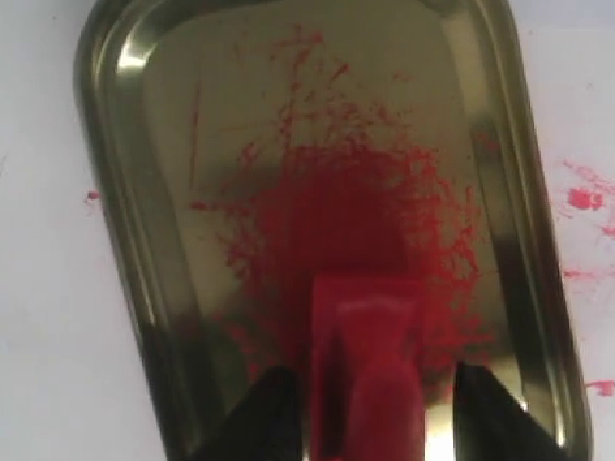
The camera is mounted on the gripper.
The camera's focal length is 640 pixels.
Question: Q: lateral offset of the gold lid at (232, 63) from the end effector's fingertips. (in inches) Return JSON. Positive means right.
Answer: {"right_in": -1.2}

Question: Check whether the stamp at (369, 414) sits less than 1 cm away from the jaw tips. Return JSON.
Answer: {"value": false}

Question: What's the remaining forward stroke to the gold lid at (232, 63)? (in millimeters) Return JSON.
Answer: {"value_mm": 36}

